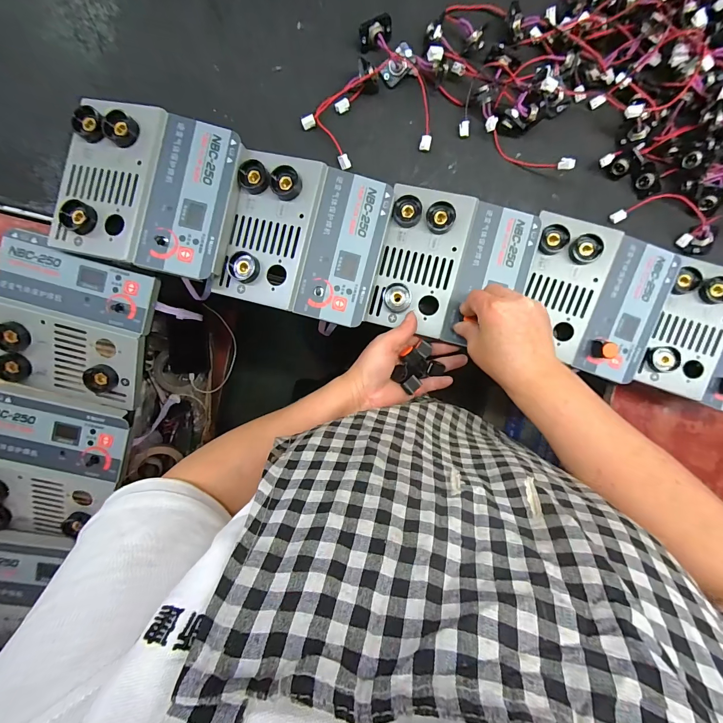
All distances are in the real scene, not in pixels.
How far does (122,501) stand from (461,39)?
55.7 centimetres

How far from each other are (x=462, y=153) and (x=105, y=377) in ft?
1.568

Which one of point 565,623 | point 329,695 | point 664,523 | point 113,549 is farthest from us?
point 664,523

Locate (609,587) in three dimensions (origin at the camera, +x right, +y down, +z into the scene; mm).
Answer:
(109, 99, 154)

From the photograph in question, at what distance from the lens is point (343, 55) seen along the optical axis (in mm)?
402

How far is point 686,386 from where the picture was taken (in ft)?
1.359

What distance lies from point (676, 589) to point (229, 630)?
7.96 inches

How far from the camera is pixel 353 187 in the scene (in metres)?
0.367

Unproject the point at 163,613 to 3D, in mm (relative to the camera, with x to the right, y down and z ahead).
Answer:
(-80, 102, 141)

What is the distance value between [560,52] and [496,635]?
0.556 meters

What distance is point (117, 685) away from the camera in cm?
12.2

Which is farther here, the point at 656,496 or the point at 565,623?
the point at 656,496

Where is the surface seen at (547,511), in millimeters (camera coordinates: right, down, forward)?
(104, 84, 196)

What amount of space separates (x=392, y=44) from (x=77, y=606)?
21.60 inches

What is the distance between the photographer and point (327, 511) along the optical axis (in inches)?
7.17

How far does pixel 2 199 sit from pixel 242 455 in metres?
0.387

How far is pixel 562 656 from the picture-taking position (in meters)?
0.132

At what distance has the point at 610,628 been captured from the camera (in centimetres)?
13.9

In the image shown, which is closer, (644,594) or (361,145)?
(644,594)

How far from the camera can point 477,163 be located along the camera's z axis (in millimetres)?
414

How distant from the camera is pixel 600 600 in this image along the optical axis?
15.0 cm

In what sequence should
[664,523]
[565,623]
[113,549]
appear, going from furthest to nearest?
[664,523]
[113,549]
[565,623]

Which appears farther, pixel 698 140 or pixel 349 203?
pixel 698 140
